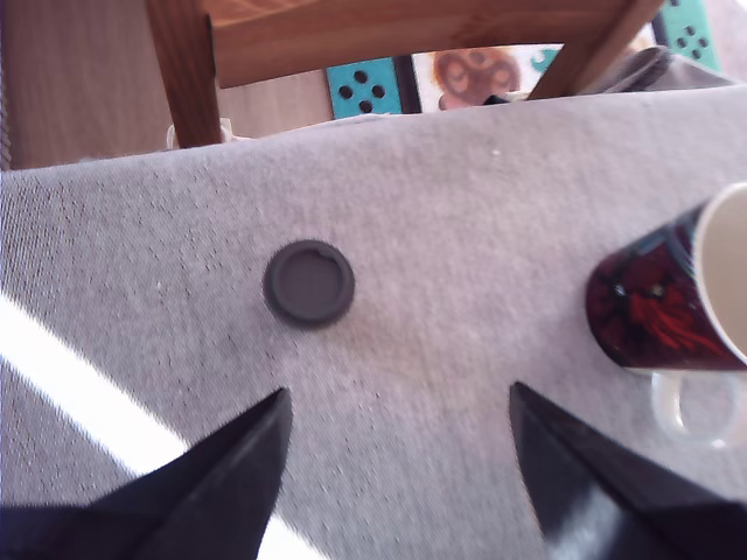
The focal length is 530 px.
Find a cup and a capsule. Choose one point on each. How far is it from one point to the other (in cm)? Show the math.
Cup: pixel (672, 298), depth ~ 21.2 cm
Capsule: pixel (309, 284), depth ~ 19.8 cm
Offset across the image ~ 14.4 cm
Depth offset = 21.2 - 19.8 = 1.4 cm
Straight-line distance = sqrt(offset across the image**2 + depth offset**2) = sqrt(14.4**2 + 1.4**2) = 14.5 cm
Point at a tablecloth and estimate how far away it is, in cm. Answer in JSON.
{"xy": [467, 233], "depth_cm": 26.4}
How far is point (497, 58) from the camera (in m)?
1.096
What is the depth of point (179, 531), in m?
0.079
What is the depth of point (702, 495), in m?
0.078
